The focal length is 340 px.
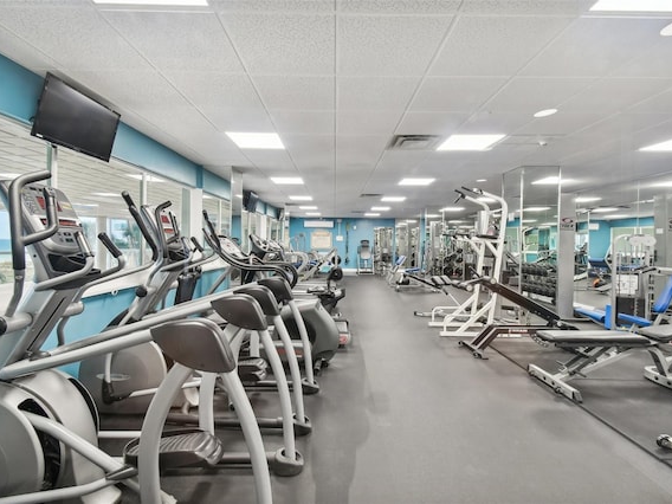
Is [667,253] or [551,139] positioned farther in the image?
[667,253]

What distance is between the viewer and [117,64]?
2296mm

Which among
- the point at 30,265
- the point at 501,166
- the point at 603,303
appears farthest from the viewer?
the point at 603,303

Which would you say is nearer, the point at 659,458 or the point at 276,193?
the point at 659,458

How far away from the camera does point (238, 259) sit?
2.98 meters

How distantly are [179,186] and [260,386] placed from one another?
142 inches

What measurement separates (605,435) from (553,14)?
8.37 ft

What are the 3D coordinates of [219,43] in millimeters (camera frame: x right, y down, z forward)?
(-699, -1254, 2020)

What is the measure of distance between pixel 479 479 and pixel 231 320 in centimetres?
156

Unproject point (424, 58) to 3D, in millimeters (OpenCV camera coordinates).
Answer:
(568, -1245, 2160)

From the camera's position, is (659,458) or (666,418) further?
(666,418)

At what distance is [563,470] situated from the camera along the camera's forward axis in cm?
185

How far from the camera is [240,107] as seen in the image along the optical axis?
301cm

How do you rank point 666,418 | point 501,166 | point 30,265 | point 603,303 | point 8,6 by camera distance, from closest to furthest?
point 8,6
point 666,418
point 30,265
point 501,166
point 603,303

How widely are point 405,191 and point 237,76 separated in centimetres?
586

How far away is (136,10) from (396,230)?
1497 cm

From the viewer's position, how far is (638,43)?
1.98m

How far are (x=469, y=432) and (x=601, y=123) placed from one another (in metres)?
3.26

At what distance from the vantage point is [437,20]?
1790 mm

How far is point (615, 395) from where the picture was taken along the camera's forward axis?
280 centimetres

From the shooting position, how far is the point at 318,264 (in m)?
6.82

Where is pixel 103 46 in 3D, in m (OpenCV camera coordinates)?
(-1.44, -1.27, 2.08)

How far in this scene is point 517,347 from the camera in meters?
4.23
